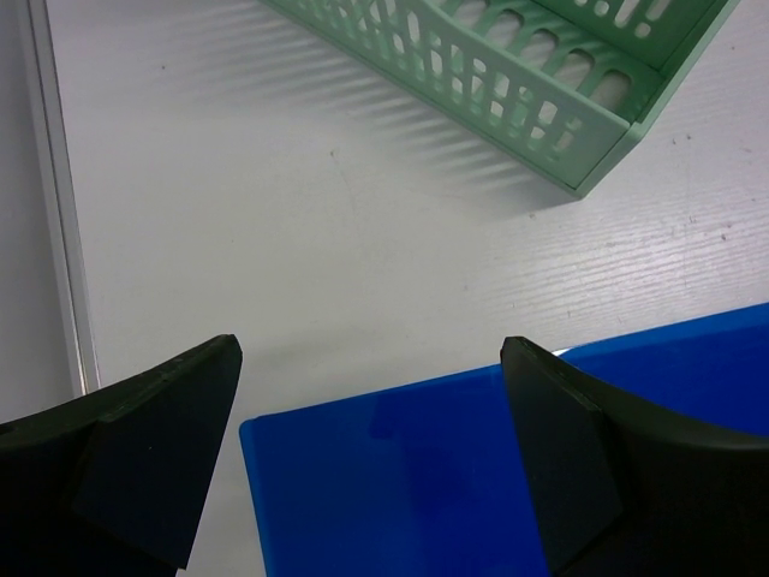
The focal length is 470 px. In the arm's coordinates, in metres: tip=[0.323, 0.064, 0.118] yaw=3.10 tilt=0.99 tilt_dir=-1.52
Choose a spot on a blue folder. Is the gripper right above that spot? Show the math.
Blue folder: pixel (399, 481)
Going straight down, the gripper lands at: (408, 344)
Error right in the image ≈ -0.006 m
Error up in the image ≈ -0.075 m
Image right, in the arm's axes = (cos(yaw), sin(yaw)) = (cos(3.10), sin(3.10)) = (-0.999, 0.042)
Image up, in the arm's axes = (-sin(yaw), cos(yaw)) = (-0.042, -0.999)
Move = error right · image right + error up · image up = -0.006 · (-0.999, 0.042) + (-0.075) · (-0.042, -0.999) = (0.009, 0.075) m
New position = tip + move = (0.323, 0.064) + (0.009, 0.075) = (0.332, 0.139) m
Distance to move = √(0.009² + 0.075²) = 0.076 m
Lined up (within 0.02 m)? 0.076 ≥ 0.02, so no
